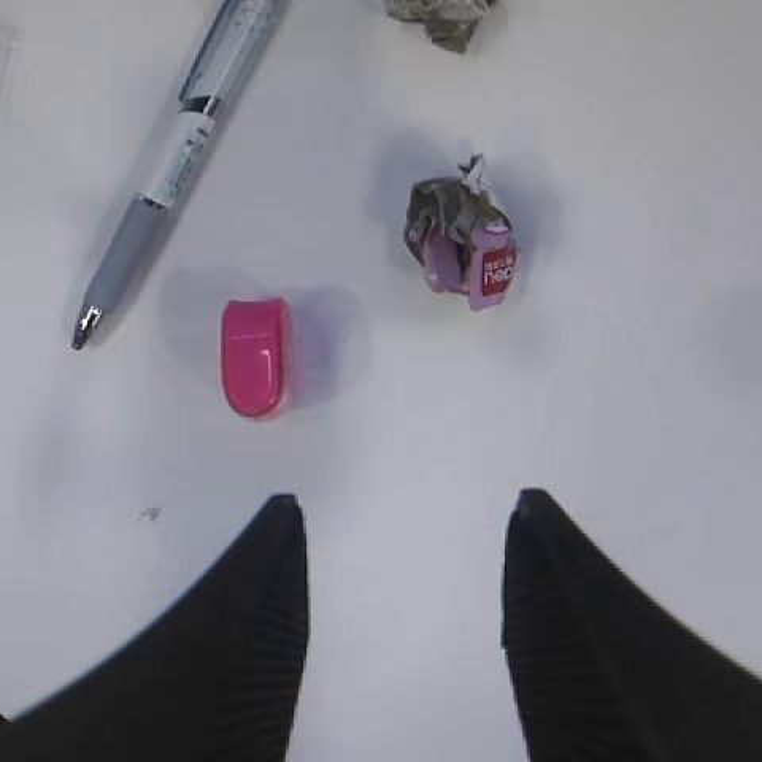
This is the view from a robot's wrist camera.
The correct sideways move for the gripper to avoid the pink sharpener near <256, 326> is to the right.
Toward the pen near <227, 56>, the pink sharpener near <256, 326> must move in the image in this vertical direction: up.
As viewed by the camera, the pen near <227, 56> sits, relative to the gripper fingers, on the left.
